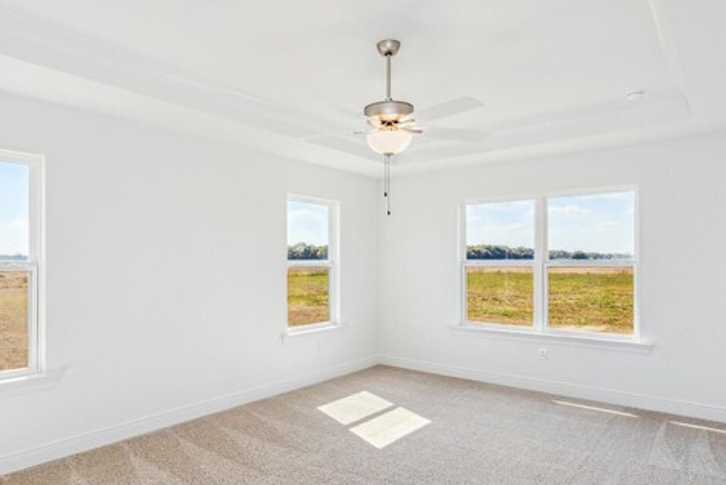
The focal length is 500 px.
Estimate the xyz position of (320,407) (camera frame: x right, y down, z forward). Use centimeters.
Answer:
(-40, 153, 453)

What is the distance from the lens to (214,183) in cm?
437

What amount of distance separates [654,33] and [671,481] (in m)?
2.66

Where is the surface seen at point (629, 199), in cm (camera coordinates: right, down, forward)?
(249, -40, 485)

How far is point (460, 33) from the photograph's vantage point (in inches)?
109

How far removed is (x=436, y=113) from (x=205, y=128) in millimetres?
1974

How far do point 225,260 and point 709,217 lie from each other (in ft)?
13.8

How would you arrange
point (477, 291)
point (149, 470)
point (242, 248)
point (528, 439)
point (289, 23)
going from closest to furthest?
1. point (289, 23)
2. point (149, 470)
3. point (528, 439)
4. point (242, 248)
5. point (477, 291)

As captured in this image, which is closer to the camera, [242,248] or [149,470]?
[149,470]

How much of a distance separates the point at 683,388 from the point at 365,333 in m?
3.25

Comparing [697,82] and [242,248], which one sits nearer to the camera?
[697,82]

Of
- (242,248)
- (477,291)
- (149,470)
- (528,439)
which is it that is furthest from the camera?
(477,291)

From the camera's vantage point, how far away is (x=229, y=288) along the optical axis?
14.8 feet

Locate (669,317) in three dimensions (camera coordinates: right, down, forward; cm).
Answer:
(270, 67, 455)

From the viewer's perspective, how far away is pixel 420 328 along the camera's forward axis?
6037 mm

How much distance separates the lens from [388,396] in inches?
193

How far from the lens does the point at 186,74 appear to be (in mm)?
3237

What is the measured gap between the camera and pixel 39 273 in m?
3.24

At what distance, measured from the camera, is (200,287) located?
4237mm

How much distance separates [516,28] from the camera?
8.96 ft

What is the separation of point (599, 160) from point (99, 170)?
4416 millimetres

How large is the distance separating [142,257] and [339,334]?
2625 millimetres

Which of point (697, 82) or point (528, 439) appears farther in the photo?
point (528, 439)
